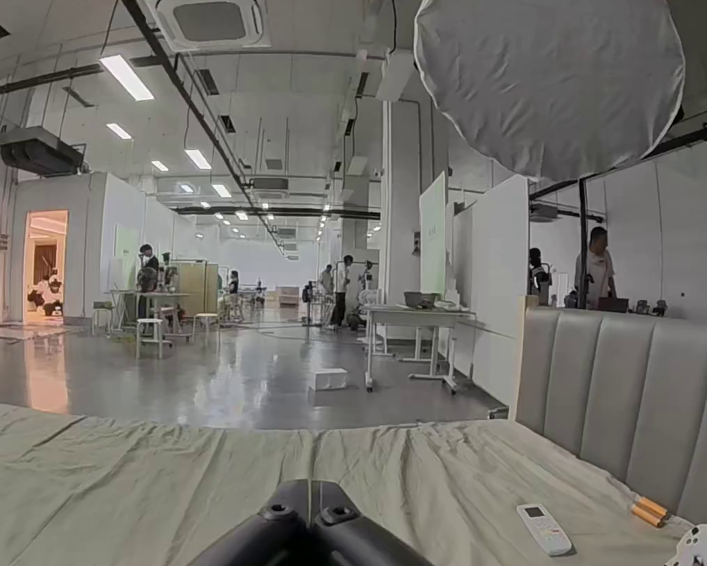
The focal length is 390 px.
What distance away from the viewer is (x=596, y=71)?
90.7cm

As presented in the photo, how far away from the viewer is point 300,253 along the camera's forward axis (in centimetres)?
752.8

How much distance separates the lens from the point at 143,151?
7.289 metres

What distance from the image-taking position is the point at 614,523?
507 millimetres

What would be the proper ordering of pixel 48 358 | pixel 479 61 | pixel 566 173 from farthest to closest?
1. pixel 48 358
2. pixel 566 173
3. pixel 479 61

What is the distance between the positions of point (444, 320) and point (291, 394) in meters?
1.514

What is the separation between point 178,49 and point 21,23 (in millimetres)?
3260

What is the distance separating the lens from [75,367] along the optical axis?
3.447 m

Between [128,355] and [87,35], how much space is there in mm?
4475

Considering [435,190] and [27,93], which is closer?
[435,190]

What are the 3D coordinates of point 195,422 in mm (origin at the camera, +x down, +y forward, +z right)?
(904, 2312, -1022)

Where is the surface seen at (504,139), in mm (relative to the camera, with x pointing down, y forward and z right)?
(-477, 1208, 505)

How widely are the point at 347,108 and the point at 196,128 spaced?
291.3 centimetres

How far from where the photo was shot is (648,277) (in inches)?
270.42

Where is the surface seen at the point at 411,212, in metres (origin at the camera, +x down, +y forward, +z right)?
(-1.126, 6.185, 0.927)

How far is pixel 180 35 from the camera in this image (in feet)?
10.037

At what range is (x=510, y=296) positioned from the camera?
2.863m

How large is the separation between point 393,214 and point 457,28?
5.136m

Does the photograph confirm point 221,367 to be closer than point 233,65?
Yes

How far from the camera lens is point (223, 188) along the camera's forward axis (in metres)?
7.611

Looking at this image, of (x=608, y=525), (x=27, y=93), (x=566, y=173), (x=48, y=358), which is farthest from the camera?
(x=27, y=93)

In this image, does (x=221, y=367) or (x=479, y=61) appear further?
(x=221, y=367)

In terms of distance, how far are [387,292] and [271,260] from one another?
2602 mm
